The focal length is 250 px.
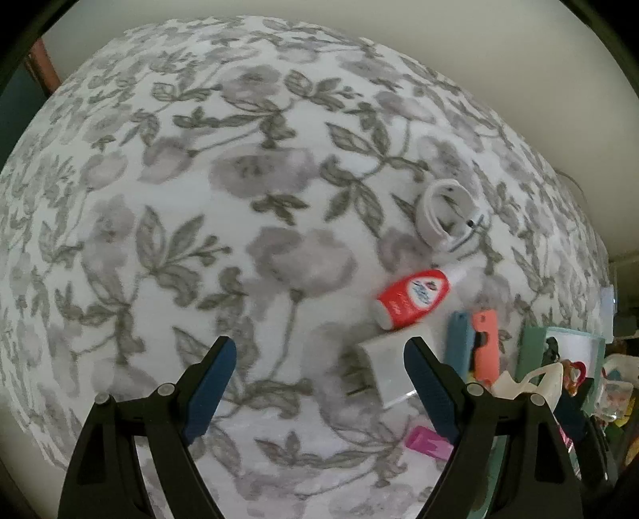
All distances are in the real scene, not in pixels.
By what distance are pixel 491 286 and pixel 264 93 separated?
0.267 meters

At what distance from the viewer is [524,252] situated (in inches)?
7.43

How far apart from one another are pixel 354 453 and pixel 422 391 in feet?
0.301

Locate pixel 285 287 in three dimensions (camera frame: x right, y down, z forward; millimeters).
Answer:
(-20, 8, 151)

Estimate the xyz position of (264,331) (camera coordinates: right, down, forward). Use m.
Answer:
(-0.033, 0.035, 0.144)

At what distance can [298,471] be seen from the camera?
0.129 meters

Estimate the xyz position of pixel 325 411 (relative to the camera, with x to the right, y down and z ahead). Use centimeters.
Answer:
(0.5, 8.8, 14.1)

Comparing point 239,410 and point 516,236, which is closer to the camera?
point 239,410

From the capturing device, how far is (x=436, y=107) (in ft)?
0.679

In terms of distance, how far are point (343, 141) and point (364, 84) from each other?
0.098 metres

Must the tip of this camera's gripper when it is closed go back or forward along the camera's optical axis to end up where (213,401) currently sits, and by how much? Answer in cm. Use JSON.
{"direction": "back", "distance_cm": 4.9}

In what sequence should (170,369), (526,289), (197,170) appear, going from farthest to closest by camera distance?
(526,289)
(197,170)
(170,369)

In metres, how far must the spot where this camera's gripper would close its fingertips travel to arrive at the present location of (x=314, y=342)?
0.019

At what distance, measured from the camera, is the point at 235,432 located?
129 millimetres

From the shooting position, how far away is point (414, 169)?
0.594 feet

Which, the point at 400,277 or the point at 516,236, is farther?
the point at 516,236

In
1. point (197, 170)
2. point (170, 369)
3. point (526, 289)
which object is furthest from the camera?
point (526, 289)

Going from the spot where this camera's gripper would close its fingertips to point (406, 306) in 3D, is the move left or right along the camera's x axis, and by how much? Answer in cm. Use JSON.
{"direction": "right", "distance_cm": 5.4}

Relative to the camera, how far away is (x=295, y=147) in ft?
0.556

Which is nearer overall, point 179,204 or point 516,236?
point 179,204

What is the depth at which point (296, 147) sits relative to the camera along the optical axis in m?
0.169

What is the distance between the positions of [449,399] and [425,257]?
12.0cm

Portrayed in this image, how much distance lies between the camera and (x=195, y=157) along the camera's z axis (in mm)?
157

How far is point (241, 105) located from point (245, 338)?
0.193 meters

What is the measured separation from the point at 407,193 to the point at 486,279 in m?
0.100

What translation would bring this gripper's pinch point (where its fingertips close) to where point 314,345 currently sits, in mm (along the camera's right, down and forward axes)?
(-2, 9, 17)

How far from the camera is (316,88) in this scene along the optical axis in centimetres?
18.7
